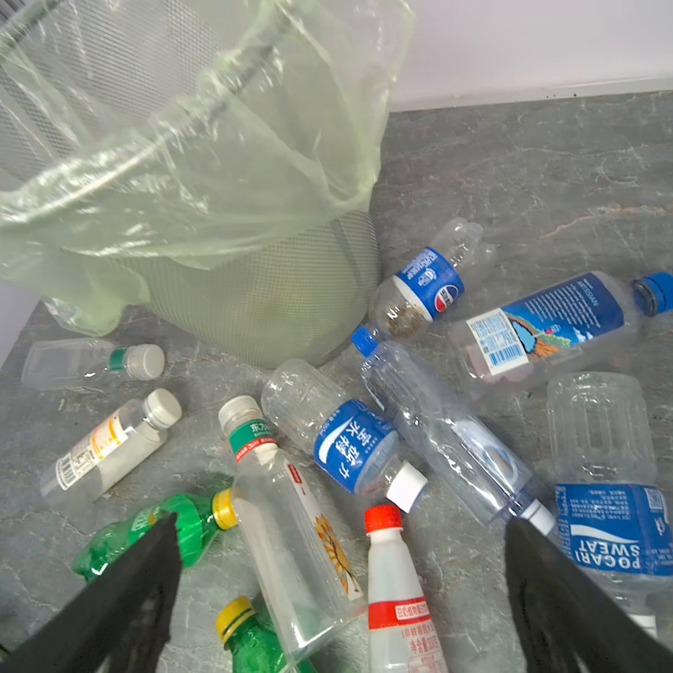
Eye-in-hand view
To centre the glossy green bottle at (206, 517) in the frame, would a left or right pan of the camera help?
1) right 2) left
2)
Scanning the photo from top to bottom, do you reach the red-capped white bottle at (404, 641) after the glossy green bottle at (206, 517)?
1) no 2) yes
2)
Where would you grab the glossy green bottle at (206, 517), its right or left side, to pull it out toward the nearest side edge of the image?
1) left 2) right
1)
